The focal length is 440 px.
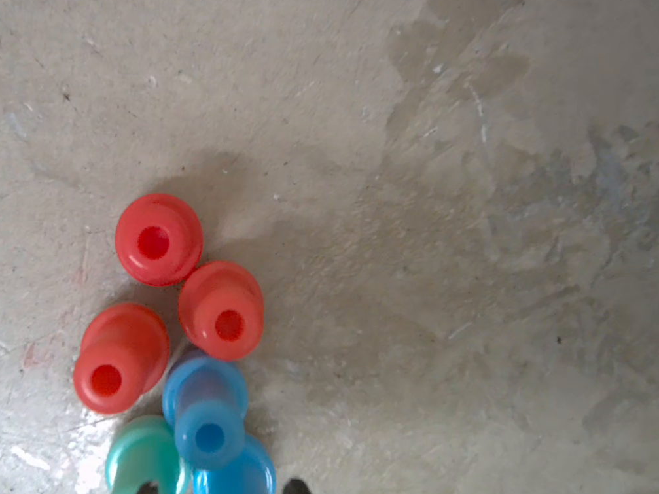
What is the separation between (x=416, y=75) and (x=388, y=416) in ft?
0.35

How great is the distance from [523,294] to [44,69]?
0.571 ft

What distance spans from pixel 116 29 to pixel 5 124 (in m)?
0.04

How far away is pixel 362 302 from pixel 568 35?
0.361 ft

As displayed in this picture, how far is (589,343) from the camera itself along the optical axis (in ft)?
0.61

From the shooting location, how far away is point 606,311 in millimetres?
187

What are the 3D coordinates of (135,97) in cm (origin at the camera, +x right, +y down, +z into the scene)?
(-6.0, -4.4, 12.9)

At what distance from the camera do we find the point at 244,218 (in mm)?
142

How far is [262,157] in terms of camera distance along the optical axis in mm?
143

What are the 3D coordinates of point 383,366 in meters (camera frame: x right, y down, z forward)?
(0.016, 0.038, 0.160)

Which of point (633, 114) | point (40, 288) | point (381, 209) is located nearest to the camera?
point (40, 288)

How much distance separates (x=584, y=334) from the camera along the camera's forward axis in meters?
0.18

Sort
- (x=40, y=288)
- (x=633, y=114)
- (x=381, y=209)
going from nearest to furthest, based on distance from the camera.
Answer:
(x=40, y=288)
(x=381, y=209)
(x=633, y=114)

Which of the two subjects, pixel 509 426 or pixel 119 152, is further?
pixel 509 426

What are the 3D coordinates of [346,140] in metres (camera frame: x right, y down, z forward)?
(0.004, -0.033, 0.152)

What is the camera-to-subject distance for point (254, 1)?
0.14 metres

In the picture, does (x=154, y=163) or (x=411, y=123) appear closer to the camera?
(x=154, y=163)

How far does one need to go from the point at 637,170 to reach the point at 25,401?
0.727 feet

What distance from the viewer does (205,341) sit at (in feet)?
0.35

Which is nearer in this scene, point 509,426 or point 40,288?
point 40,288

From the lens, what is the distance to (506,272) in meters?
0.17

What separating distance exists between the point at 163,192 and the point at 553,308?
141mm

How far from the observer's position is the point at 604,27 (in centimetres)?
18.0
